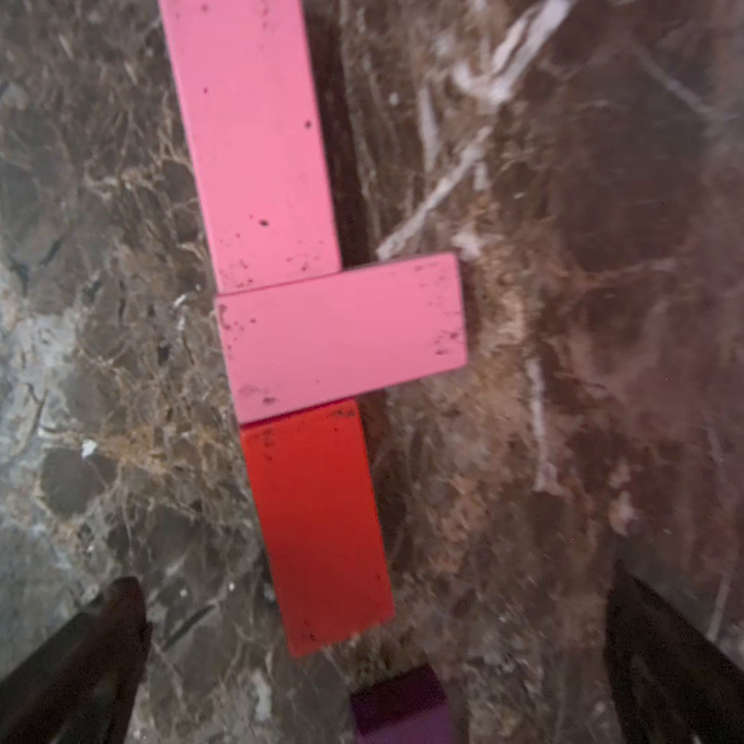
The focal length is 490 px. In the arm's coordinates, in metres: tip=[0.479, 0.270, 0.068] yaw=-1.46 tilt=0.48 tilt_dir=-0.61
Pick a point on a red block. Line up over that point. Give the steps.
Red block: at (319, 522)
Going straight down, the gripper lands at: (333, 516)
Error right in the image ≈ -0.003 m
Error up in the image ≈ -0.001 m
Image right, in the arm's axes = (cos(yaw), sin(yaw)) = (cos(-1.46), sin(-1.46)) = (0.111, -0.994)
Image up, in the arm's axes = (-sin(yaw), cos(yaw)) = (0.994, 0.111)
Move = error right × image right + error up × image up = -0.003 × (0.111, -0.994) + (-0.001) × (0.994, 0.111) = (-0.001, 0.003) m
Goal = tip + move = (0.479, 0.270) + (-0.001, 0.003) = (0.478, 0.273) m
Distance to move = √((-0.001)² + 0.003²) = 0.003 m
Lined up to begin with (within 0.02 m)? 0.003 < 0.02, so yes
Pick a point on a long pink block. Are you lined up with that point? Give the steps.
Long pink block: at (249, 134)
Going straight down, the gripper lands at: (333, 516)
Error right in the image ≈ -0.020 m
Error up in the image ≈ 0.088 m
Image right, in the arm's axes = (cos(yaw), sin(yaw)) = (cos(-1.46), sin(-1.46)) = (0.111, -0.994)
Image up, in the arm's axes = (-sin(yaw), cos(yaw)) = (0.994, 0.111)
Move = error right × image right + error up × image up = -0.020 × (0.111, -0.994) + 0.088 × (0.994, 0.111) = (0.085, 0.030) m
Goal = tip + move = (0.479, 0.270) + (0.085, 0.030) = (0.564, 0.300) m
Distance to move = √(0.085² + 0.030²) = 0.090 m
Lined up (within 0.02 m)? 0.090 ≥ 0.02, so no
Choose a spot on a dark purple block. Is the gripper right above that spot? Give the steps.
Dark purple block: at (402, 711)
Going straight down, the gripper lands at: (333, 516)
Error right in the image ≈ 0.023 m
Error up in the image ≈ -0.062 m
Image right, in the arm's axes = (cos(yaw), sin(yaw)) = (cos(-1.46), sin(-1.46)) = (0.111, -0.994)
Image up, in the arm's axes = (-sin(yaw), cos(yaw)) = (0.994, 0.111)
Move = error right × image right + error up × image up = 0.023 × (0.111, -0.994) + (-0.062) × (0.994, 0.111) = (-0.059, -0.030) m
Goal = tip + move = (0.479, 0.270) + (-0.059, -0.030) = (0.420, 0.240) m
Distance to move = √((-0.059)² + (-0.030)²) = 0.066 m
Lined up (within 0.02 m)? 0.066 ≥ 0.02, so no
